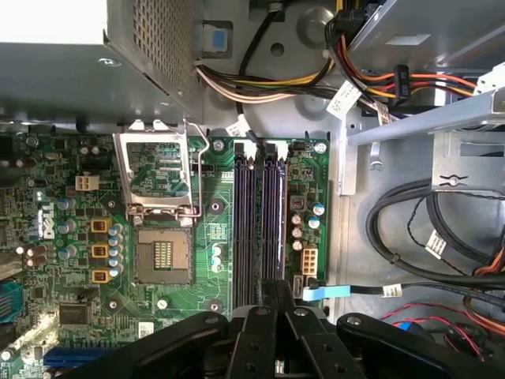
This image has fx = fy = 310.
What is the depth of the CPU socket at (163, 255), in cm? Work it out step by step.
Real size ~ 4.1 cm
Edge pixels: (135, 255), (191, 256)
Apparent size = sqrt((191 - 135)**2 + (256 - 255)**2) = 56 px
Depth = focal length * real size / apparent size = 310 * 4.1 / 56 = 22.7 cm
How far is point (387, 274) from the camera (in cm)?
24.3
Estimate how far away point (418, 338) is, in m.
0.09
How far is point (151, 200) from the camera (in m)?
0.22
